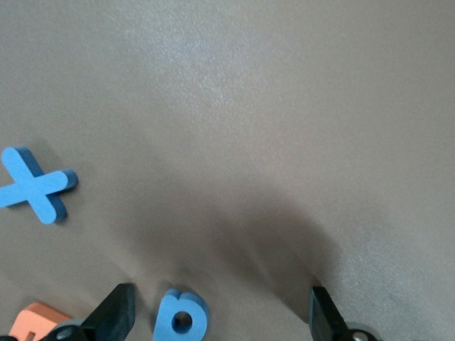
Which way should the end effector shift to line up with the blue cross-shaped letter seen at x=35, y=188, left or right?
left
